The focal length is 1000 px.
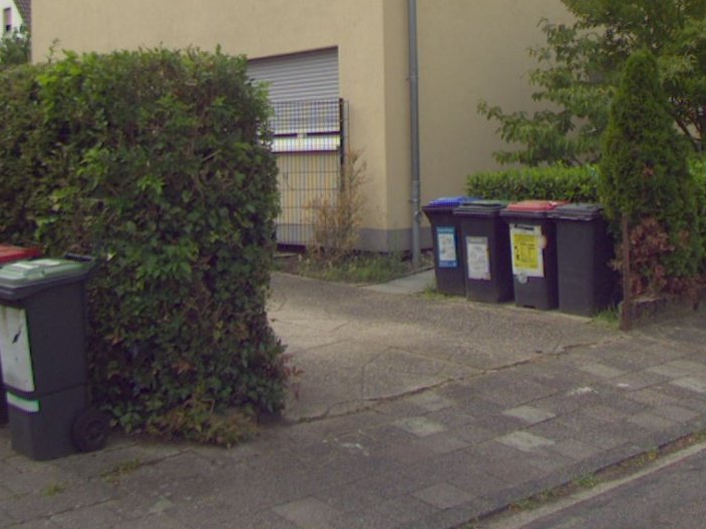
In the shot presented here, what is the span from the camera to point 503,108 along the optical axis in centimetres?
1274

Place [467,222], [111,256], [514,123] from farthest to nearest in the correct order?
[514,123]
[467,222]
[111,256]

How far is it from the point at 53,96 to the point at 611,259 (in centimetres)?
497

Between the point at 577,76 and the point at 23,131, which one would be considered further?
the point at 577,76

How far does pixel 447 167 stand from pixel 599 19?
2517 millimetres

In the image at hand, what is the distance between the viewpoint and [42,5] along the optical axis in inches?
697

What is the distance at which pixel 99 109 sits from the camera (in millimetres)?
5030

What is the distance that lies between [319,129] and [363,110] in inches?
27.6

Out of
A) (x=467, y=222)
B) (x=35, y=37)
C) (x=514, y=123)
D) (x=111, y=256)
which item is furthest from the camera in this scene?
(x=35, y=37)

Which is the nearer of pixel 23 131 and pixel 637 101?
pixel 23 131

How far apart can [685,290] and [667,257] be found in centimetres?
31

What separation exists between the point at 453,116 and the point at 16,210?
7188mm

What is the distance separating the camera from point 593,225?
849 cm

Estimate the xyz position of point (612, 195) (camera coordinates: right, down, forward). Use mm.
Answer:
(2148, -556, 8319)

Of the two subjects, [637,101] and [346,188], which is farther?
[346,188]

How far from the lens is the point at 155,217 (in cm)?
510

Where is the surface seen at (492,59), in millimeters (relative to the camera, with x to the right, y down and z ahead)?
(1790, -2513, 12569)

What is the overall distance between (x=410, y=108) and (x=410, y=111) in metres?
0.04

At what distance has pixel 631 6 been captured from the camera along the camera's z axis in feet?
38.7

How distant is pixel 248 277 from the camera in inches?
416

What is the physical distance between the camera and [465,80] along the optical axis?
1219 centimetres

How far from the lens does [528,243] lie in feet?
29.5

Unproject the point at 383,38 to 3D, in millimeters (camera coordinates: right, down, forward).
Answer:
(353, -2510, 11305)
